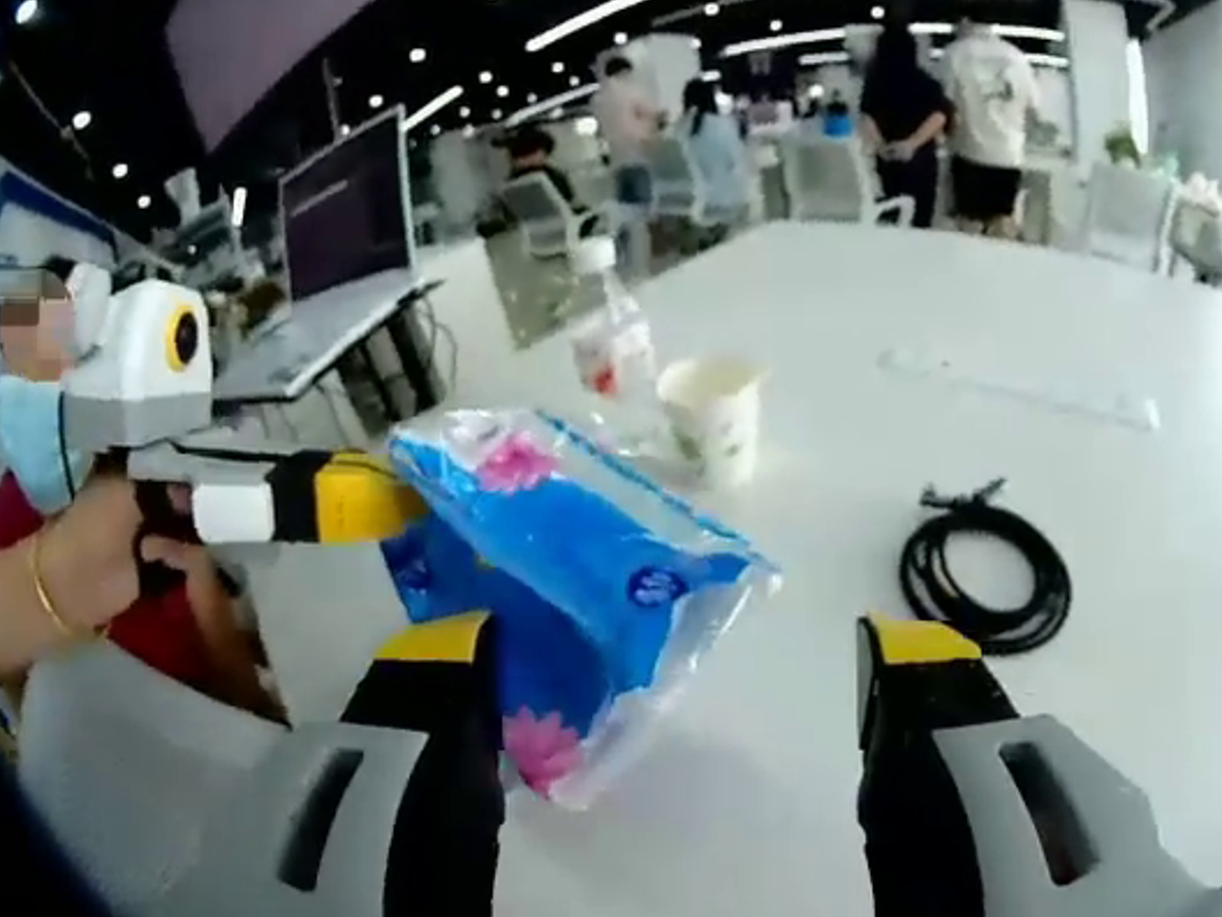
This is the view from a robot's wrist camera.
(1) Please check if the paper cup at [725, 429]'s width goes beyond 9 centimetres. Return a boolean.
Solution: False
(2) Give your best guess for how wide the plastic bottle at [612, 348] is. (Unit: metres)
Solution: 0.051 metres
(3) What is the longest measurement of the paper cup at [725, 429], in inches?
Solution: 3.4 inches
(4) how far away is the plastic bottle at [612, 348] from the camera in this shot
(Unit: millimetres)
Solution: 349 millimetres
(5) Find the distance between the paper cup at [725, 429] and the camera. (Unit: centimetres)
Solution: 31.7 centimetres
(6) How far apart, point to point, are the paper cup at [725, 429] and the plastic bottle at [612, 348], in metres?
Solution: 0.101 metres
